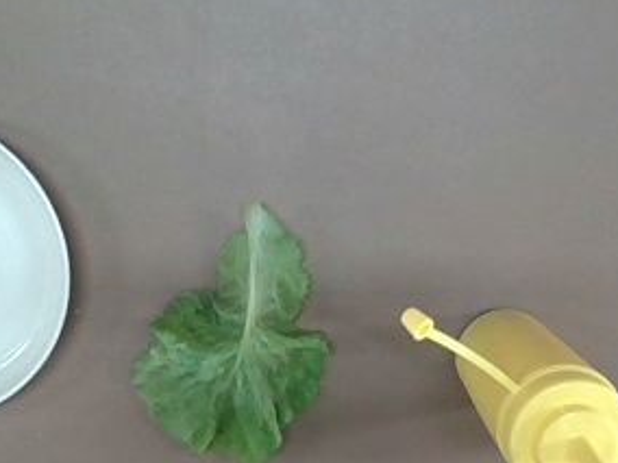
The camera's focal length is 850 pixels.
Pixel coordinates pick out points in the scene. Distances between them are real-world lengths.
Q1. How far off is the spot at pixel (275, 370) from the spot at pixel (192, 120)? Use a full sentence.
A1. The Euclidean distance from the spot at pixel (192, 120) to the spot at pixel (275, 370) measures 167 millimeters.

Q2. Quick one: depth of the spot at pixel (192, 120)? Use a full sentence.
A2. The spot at pixel (192, 120) appears at a camera distance of 539 millimeters.

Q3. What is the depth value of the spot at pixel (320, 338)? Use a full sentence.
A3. The camera is separated from the spot at pixel (320, 338) by 541 millimeters.

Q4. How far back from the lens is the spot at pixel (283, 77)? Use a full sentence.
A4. The scene depth at the spot at pixel (283, 77) is 535 millimeters.

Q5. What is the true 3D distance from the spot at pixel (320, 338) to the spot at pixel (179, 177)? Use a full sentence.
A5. Going straight from the spot at pixel (320, 338) to the spot at pixel (179, 177) covers 137 millimeters.

